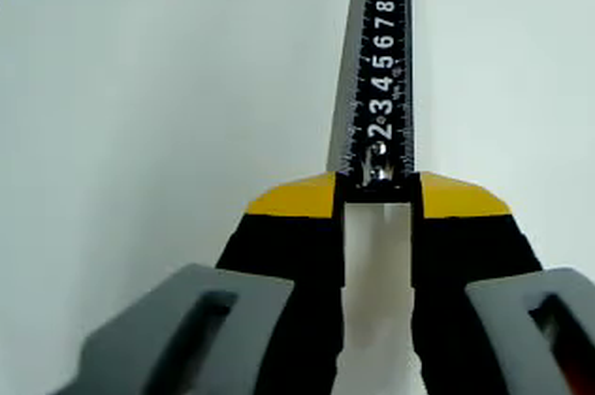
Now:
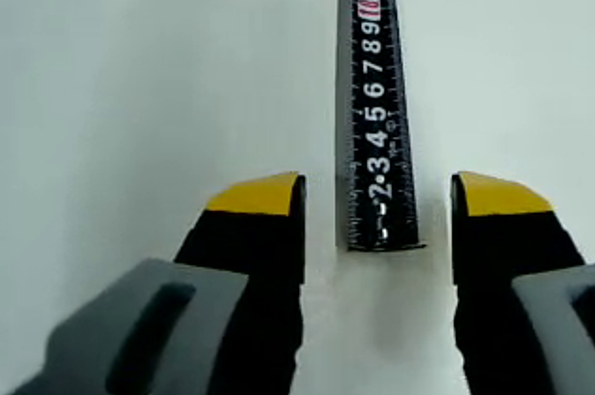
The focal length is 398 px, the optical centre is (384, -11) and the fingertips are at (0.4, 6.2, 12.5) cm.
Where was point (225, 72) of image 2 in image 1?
[238, 91]
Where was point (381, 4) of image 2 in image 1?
[396, 34]
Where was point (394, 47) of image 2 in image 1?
[405, 73]
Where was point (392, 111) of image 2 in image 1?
[399, 129]
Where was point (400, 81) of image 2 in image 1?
[409, 102]
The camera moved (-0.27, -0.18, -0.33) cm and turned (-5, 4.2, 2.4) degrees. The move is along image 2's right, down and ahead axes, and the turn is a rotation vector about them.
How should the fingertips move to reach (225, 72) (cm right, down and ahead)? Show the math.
Match in image 1: (238, 91)
Lens distortion: too large to triangulate
Depth ≈ 16.0 cm
Right of the camera ≈ -6.9 cm
Down from the camera ≈ 3.6 cm
From the fingertips = (right, down, depth) - fingertips = (-6.9, 3.6, 16.0) - (0.4, 6.2, 12.5) = (-7.3, -2.6, 3.5) cm
Between the fingers? no
